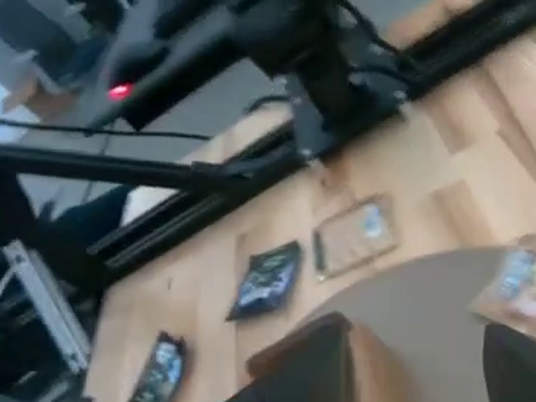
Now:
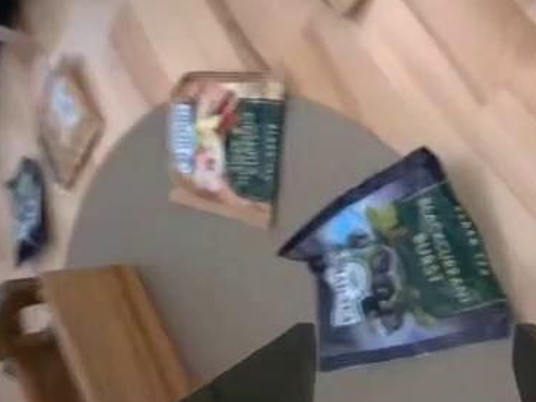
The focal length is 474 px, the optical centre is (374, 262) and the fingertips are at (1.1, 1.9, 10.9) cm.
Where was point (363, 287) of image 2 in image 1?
out of view
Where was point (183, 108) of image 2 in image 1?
[522, 253]
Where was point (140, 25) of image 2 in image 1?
[474, 196]
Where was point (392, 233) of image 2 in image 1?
out of view
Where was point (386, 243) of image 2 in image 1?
out of view
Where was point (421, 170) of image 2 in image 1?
out of view
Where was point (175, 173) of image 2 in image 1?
[493, 293]
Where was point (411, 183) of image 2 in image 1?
out of view
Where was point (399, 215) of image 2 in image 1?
out of view
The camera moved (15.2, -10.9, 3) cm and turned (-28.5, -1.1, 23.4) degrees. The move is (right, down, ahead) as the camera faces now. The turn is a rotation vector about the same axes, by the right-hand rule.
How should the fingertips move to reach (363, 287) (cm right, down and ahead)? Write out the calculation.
In image 1: out of view, so can't triangulate
Depth ≈ 17.1 cm
Right of the camera = (x - centre x) * depth / focal length = (363 - 374) * 17.1 / 474 = -0.4 cm
Down from the camera = (y - centre y) * depth / focal length = (287 - 262) * 17.1 / 474 = 0.9 cm
From the fingertips = (right, down, depth) - fingertips = (-0.4, 0.9, 17.1) - (1.1, 1.9, 10.9) = (-1.5, -1.0, 6.2) cm
Between the fingers? no
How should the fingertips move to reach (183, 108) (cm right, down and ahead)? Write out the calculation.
In image 1: (522, 253)
Lens distortion: small
Without the rotation = (522, 253) rotated by (28.5, 1.1, -23.4) degrees = (487, -79)
Disparity in x = 487 - 183 = 304 px
Pixels from centre = 487 - 374 = 113 px
Depth = (focal length * move right - pixels from centre * move ahead) / disparity = (474 * 15.2 - 113 * 3) / 304 = (7204.8 - 339) / 304 = 6865.8 / 304 = 22.6 cm
Right of the camera = (x - centre x) * depth / focal length = (183 - 374) * 22.6 / 474 = -9.1 cm
Down from the camera = (y - centre y) * depth / focal length = (108 - 262) * 22.6 / 474 = -7.3 cm
From the fingertips = (right, down, depth) - fingertips = (-9.1, -7.3, 22.6) - (1.1, 1.9, 10.9) = (-10.2, -9.2, 11.7) cm
Between the fingers? no
